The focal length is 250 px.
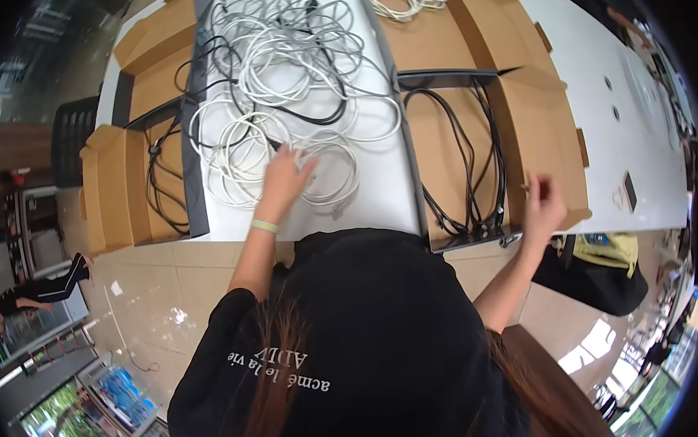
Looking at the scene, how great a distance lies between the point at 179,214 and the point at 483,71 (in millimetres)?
791

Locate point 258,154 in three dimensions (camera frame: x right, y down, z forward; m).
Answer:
(-0.195, -0.141, 0.497)

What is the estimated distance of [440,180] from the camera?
49.8 cm

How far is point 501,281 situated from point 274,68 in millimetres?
625

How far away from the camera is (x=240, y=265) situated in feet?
1.175

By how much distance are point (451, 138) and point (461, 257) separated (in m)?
0.831

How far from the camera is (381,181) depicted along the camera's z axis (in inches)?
19.58

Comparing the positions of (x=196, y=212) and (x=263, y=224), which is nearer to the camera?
(x=263, y=224)

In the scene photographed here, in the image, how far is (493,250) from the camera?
112.6 cm

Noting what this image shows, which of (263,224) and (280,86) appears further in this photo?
(280,86)

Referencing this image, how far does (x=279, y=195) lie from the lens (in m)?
0.387

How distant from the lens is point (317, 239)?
1.535ft

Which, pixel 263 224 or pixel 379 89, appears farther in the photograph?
pixel 379 89

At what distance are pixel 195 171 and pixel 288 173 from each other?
291mm

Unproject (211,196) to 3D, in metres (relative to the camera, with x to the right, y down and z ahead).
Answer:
(-0.323, -0.054, 0.518)

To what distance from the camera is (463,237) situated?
0.498 metres

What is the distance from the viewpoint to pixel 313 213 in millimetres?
509

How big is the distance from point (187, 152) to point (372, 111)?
440mm

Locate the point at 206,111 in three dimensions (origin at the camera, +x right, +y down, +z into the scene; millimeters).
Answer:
(-351, -273, 502)

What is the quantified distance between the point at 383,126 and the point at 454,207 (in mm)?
230

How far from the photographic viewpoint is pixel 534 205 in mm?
274
